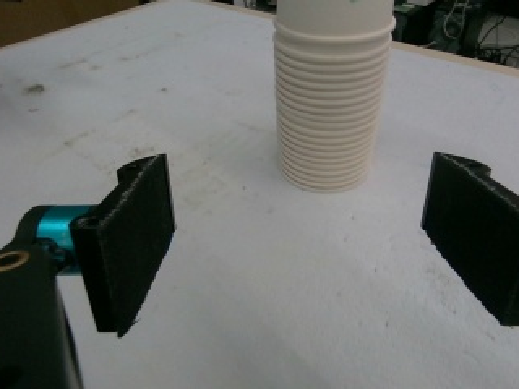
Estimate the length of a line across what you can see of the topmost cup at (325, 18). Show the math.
Real size ≈ 6.4 cm
Edge pixels: (276, 18), (391, 18)
Size in pixels = 391 - 276 = 115 px
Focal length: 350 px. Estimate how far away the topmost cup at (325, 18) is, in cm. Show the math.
Distance from the camera = focal length × real size / size in pixels = 350 × 6.4 / 115 = 19.5 cm
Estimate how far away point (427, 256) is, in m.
0.21
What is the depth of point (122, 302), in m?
0.08
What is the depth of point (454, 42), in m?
1.52
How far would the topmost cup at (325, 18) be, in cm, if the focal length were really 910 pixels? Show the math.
Distance from the camera = focal length × real size / size in pixels = 910 × 6.4 / 115 = 50.6 cm
